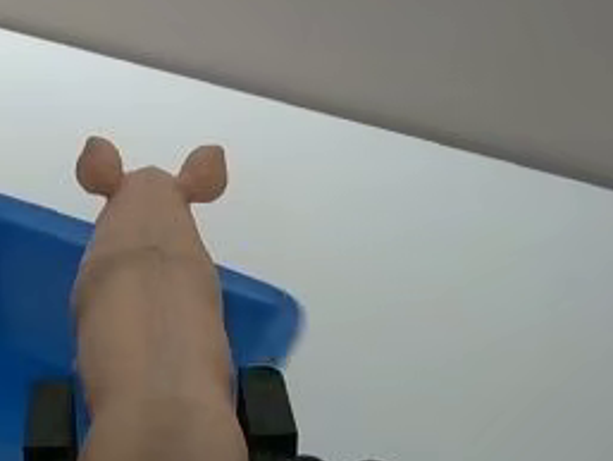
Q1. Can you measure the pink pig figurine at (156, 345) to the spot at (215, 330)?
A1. Roughly 12 mm in a straight line.

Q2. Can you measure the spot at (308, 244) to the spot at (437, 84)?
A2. Roughly 144 mm in a straight line.

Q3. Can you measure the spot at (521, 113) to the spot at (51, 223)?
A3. Roughly 304 mm in a straight line.

